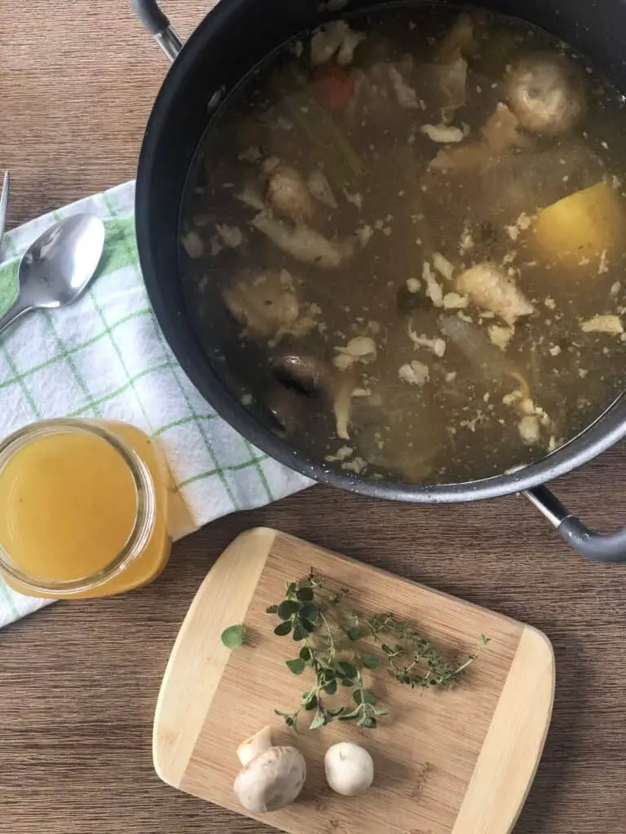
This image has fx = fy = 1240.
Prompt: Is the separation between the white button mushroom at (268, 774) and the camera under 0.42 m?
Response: Nope.

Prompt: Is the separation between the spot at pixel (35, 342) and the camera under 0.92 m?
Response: Yep.

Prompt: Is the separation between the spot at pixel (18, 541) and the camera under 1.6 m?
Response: Yep.

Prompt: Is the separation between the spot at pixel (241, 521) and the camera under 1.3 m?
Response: Yep.

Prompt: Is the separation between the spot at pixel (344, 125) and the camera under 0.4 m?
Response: Nope.

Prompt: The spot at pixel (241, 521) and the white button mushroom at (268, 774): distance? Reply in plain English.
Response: The estimated distance from the white button mushroom at (268, 774) to the spot at pixel (241, 521) is 5.7 in.

